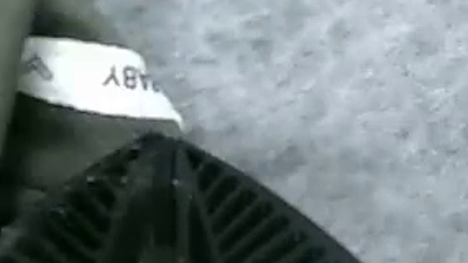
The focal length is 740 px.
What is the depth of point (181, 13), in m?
0.118
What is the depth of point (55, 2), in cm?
10.5
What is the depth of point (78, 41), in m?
0.108
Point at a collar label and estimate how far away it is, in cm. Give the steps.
Pixel: (91, 76)
Edge pixels: (98, 113), (111, 45)
Size in pixels = sqrt((111 - 98)^2 + (113 - 45)^2) = 69 px
True size ≈ 1.1 cm
Depth = focal length * true size / size in pixels = 740 * 1.1 / 69 = 11.8 cm
